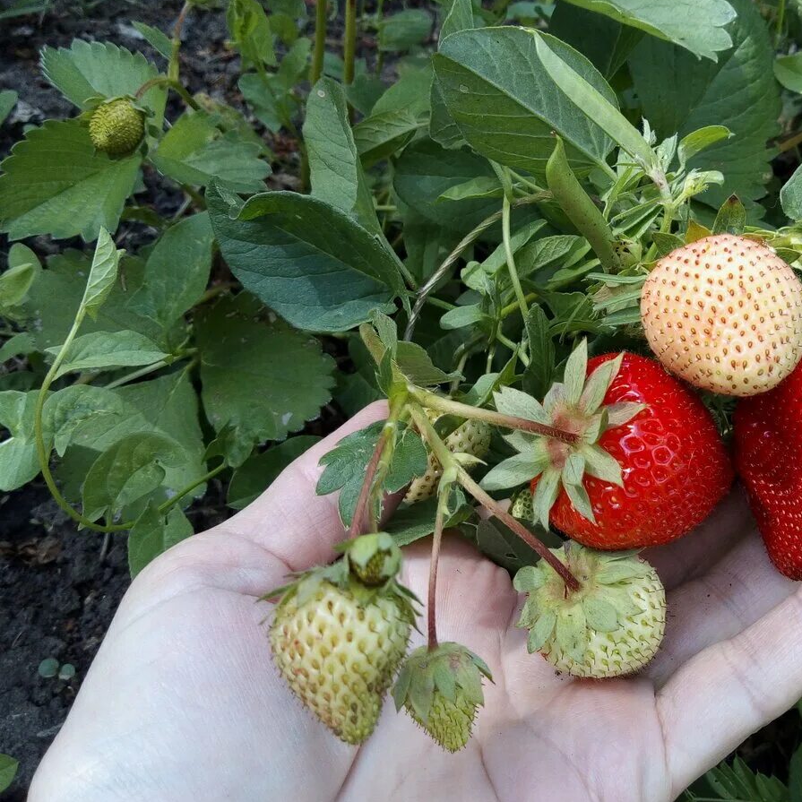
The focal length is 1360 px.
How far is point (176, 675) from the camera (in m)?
0.257
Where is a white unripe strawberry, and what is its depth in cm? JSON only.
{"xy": [725, 315], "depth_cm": 25.0}
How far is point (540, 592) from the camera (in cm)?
25.6
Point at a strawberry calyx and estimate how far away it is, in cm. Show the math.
Pixel: (561, 451)
Opposite edges: (536, 520), (622, 354)
Span in the image = sqrt((622 - 536)**2 + (520 - 354)**2) = 187 px
True span ~ 3.4 cm
Depth = focal length * true span / span in the image = 1360 * 3.4 / 187 = 24.7 cm
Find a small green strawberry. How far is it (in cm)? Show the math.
Pixel: (344, 635)
Opposite edges: (329, 728), (364, 536)
Span in the image = sqrt((364 - 329)**2 + (728 - 536)**2) = 195 px
True span ~ 3.2 cm
Depth = focal length * true span / span in the image = 1360 * 3.2 / 195 = 22.3 cm
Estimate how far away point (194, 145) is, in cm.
31.9
